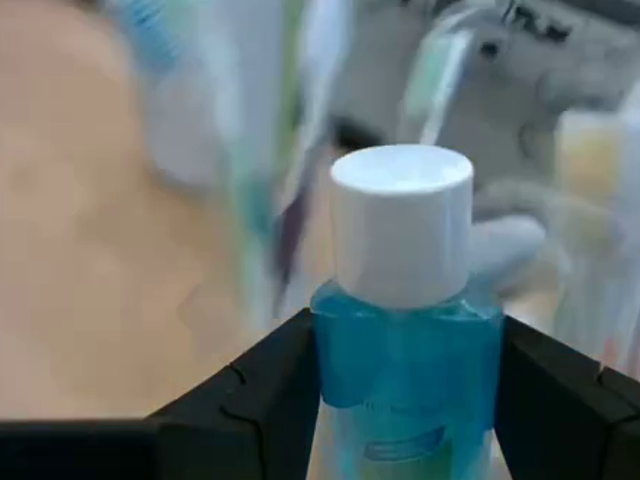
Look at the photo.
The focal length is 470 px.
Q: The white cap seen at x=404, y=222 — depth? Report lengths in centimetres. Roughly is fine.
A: 7
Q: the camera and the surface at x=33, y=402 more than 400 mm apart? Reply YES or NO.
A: NO
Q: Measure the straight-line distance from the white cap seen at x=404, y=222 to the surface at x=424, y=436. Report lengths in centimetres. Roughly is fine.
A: 4
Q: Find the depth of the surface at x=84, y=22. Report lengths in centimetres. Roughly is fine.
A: 48
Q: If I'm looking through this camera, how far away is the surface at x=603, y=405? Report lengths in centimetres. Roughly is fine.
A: 6
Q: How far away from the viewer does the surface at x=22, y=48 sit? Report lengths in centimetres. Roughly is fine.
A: 43
